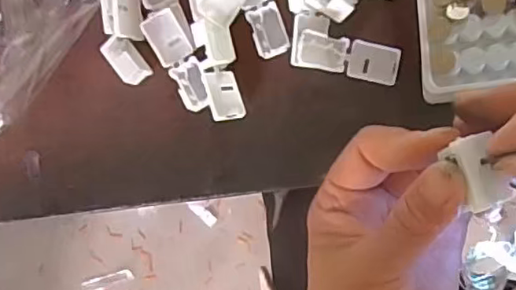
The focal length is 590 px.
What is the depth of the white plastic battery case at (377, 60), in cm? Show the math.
Edges: (347, 57), (399, 69)
Real span ≈ 2.9 cm
Span in pixels = √((399 − 347)² + (69 − 57)²) = 53 px
Distance from the camera = focal length × real span / span in pixels = 590 × 2.9 / 53 = 32.3 cm
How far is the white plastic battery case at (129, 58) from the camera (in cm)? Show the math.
Edges: (109, 37), (142, 82)
Real span ≈ 3.2 cm
Span in pixels = √((142 − 109)² + (82 − 37)²) = 56 px
Distance from the camera = focal length × real span / span in pixels = 590 × 3.2 / 56 = 33.7 cm
